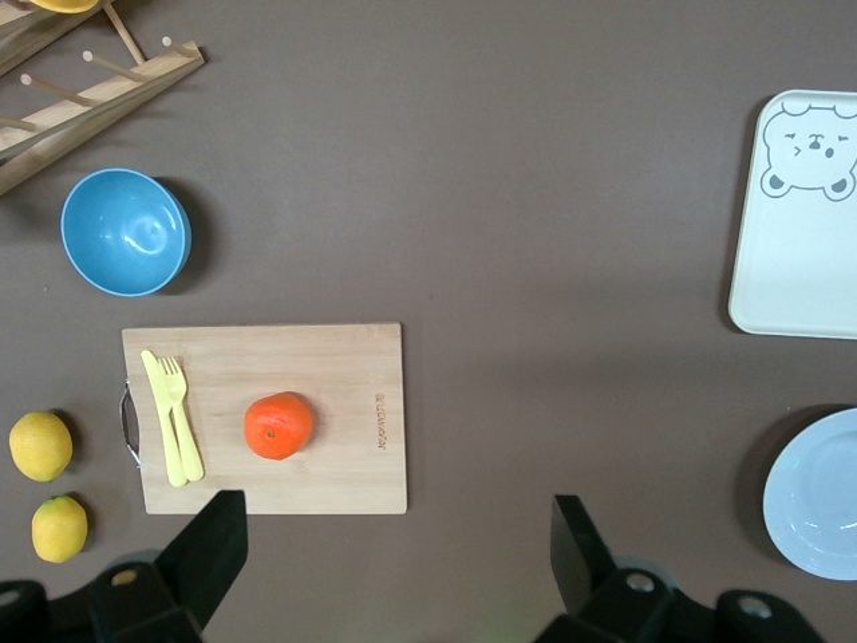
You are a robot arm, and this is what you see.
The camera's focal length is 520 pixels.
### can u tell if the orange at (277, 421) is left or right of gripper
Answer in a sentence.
For the orange at (277, 421), it's left.

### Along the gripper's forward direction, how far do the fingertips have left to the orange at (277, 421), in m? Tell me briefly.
0.398m from the fingertips.

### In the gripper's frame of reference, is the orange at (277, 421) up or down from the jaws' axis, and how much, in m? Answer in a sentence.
Shift 0.076m down.

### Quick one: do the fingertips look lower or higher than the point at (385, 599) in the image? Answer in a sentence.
The fingertips are higher in the image.

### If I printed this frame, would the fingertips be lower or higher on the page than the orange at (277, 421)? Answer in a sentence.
The fingertips are lower in the frame.

